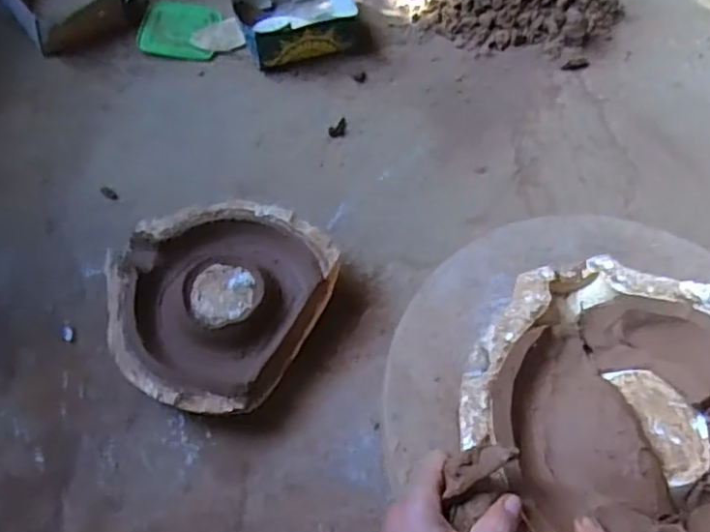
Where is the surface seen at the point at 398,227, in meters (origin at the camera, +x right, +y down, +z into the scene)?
(0.067, -0.058, 1.005)

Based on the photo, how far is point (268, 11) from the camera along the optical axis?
123.2 centimetres

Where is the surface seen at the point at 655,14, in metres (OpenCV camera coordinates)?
(0.600, -0.502, 1.313)

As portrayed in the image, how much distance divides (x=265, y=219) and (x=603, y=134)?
0.599 metres

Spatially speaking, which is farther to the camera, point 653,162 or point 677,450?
point 653,162

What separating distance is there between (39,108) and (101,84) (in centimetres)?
10.5

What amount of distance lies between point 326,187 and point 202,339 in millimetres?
317

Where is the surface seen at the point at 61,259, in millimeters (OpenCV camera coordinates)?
(-412, -8, 937)

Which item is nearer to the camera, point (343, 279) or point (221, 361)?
point (221, 361)

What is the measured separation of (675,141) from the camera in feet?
3.620

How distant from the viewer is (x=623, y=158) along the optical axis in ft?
3.564

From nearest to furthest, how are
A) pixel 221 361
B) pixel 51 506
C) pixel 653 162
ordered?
1. pixel 51 506
2. pixel 221 361
3. pixel 653 162

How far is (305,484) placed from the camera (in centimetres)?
77.6

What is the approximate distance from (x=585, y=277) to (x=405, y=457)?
0.732 ft

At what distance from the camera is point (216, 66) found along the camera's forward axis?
46.02 inches

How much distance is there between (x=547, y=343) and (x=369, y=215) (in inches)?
20.23

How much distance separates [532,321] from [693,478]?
0.166 metres

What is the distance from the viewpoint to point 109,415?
81.5cm

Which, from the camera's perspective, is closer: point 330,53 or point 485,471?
point 485,471

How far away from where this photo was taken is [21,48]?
116.3 centimetres

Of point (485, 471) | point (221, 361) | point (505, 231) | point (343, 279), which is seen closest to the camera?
point (485, 471)

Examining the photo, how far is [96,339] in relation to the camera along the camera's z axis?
0.879 m

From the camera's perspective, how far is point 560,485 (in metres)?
0.476
